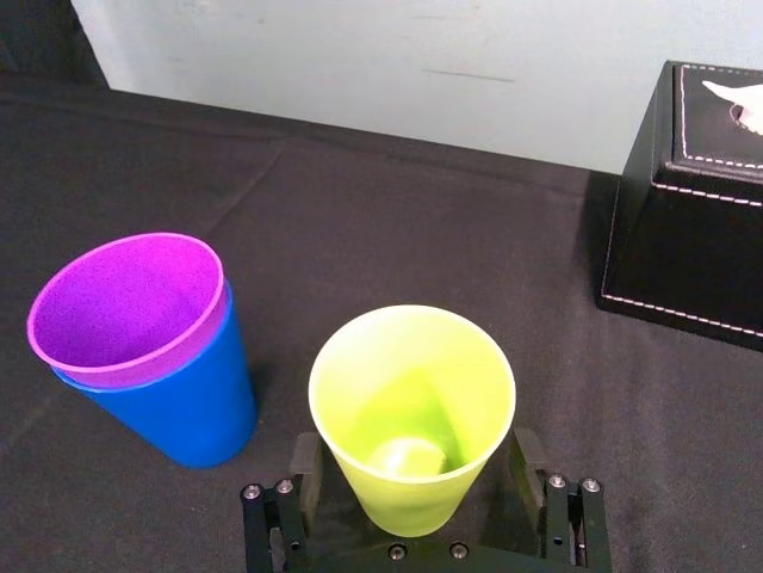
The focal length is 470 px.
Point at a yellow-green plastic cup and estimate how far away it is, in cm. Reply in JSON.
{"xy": [414, 390], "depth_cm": 19.2}
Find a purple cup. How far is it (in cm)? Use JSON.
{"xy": [134, 307], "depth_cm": 19.3}
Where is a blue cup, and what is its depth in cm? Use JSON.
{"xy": [197, 412], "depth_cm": 17.6}
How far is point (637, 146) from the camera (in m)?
0.300
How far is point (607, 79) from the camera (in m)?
0.552
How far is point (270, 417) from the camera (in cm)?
23.2
